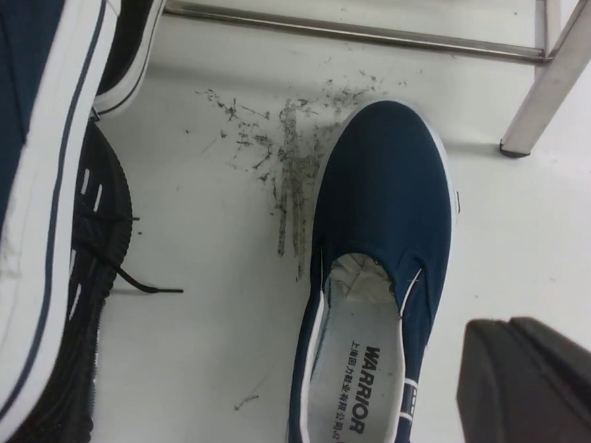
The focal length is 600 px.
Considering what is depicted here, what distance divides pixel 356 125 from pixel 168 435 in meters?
0.235

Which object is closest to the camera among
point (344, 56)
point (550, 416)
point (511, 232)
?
point (550, 416)

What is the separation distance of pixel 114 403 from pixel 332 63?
30.6 centimetres

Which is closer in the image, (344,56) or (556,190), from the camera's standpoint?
(556,190)

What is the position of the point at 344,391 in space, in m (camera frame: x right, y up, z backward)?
(0.028, -0.098, -0.346)

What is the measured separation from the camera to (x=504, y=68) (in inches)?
19.24

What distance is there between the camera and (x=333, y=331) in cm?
36.5

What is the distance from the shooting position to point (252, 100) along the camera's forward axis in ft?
1.545

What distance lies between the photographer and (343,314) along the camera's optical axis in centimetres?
37.0

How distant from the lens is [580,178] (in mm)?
443

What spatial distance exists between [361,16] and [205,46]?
13.4 cm

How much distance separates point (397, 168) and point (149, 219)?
177mm

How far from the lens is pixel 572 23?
334mm

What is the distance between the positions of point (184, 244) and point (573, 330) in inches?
10.26

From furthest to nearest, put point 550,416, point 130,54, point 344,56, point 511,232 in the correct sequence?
point 344,56, point 511,232, point 130,54, point 550,416

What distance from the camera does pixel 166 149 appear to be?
1.472 feet

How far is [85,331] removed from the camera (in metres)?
0.339

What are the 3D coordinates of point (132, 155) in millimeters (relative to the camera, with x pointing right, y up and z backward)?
(-123, 50, -446)

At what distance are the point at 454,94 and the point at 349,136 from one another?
120 millimetres

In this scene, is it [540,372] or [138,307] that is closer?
[540,372]

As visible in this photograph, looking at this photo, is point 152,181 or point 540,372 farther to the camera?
point 152,181

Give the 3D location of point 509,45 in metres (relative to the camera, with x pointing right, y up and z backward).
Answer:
(0.171, 0.141, -0.492)

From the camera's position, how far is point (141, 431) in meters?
0.357
